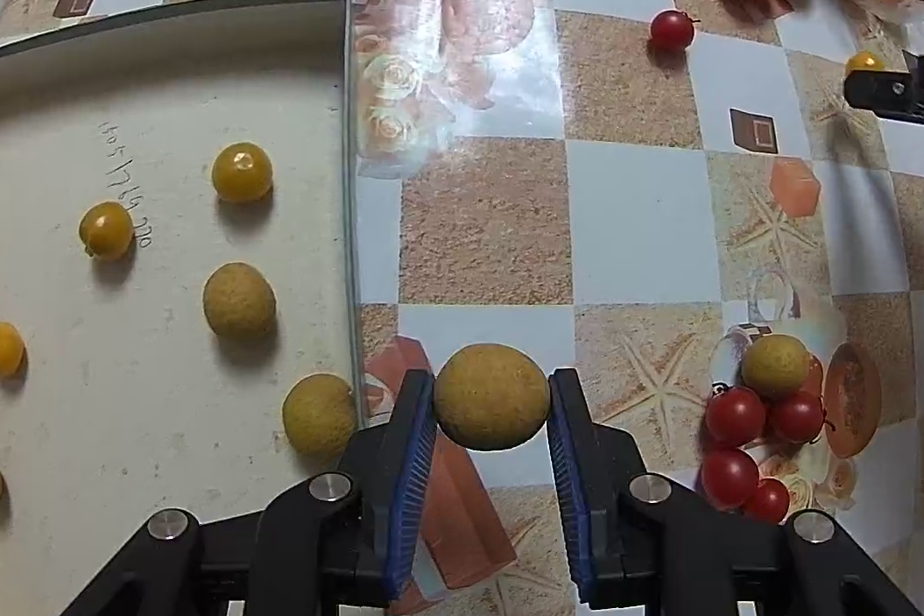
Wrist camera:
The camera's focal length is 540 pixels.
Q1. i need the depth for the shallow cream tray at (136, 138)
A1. around 18.5 centimetres

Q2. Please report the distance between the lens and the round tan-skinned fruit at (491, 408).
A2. around 10.7 centimetres

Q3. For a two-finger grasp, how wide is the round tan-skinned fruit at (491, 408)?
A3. around 2.5 centimetres

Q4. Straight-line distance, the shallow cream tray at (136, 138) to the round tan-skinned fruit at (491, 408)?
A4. around 18.3 centimetres

